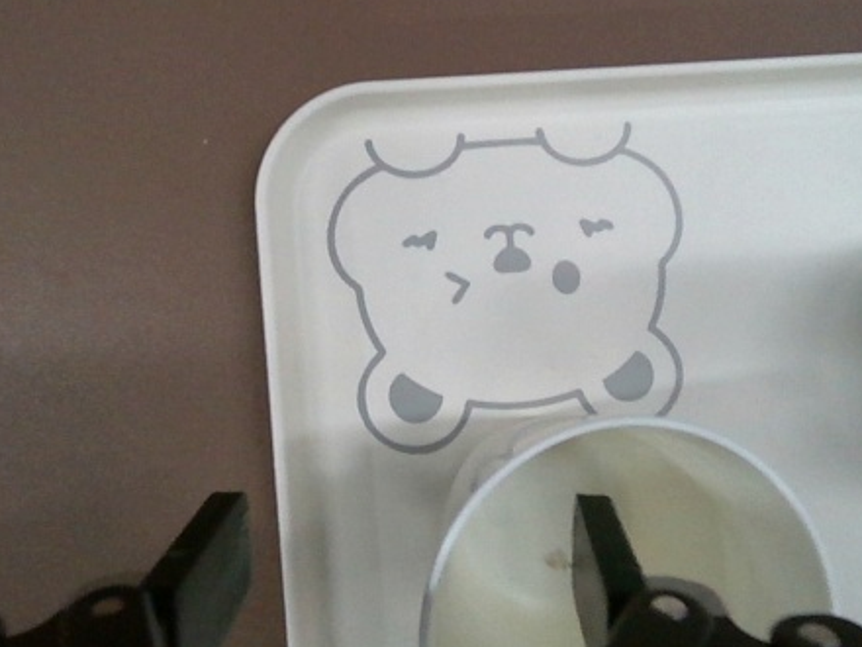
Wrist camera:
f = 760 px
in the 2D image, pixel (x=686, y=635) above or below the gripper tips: below
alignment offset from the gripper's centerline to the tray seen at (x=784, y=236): right by 108 mm / up by 65 mm
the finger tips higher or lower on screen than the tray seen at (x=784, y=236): lower
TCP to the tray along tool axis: 67 mm
